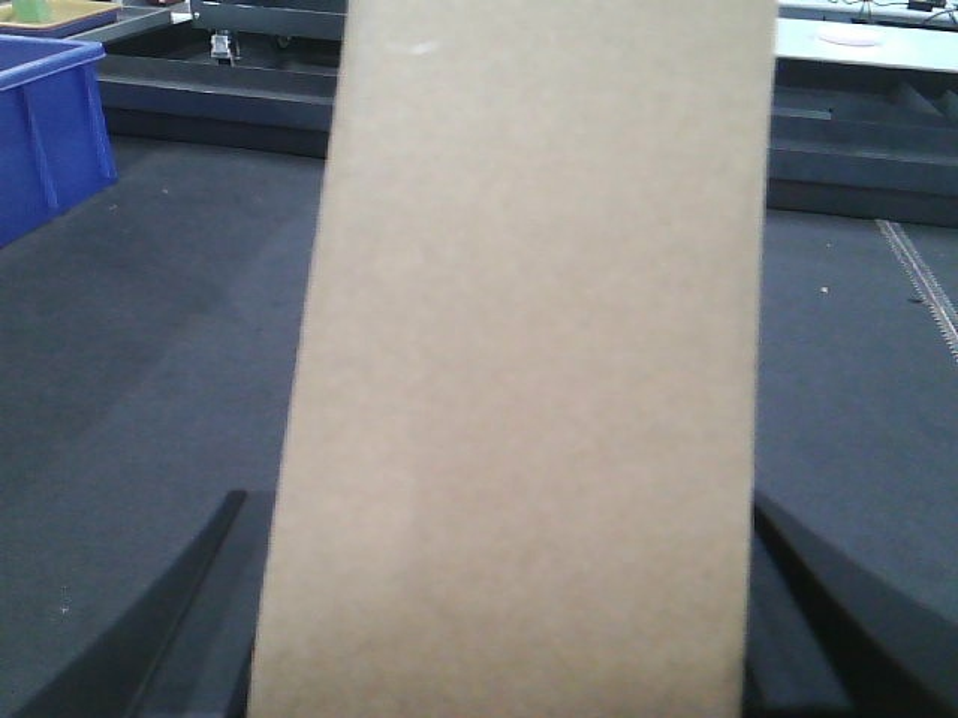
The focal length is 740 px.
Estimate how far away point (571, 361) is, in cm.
7.8
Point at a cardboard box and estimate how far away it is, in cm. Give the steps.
Location: (526, 328)
Opposite edges: (299, 348), (755, 370)
Apparent span = sqrt((755 - 299)**2 + (370 - 348)**2) = 457 px
Actual span ~ 4.9 cm
Distance from the camera = focal length * actual span / apparent span = 740 * 4.9 / 457 = 7.9 cm
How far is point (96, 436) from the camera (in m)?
0.577
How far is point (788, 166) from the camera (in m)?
0.966
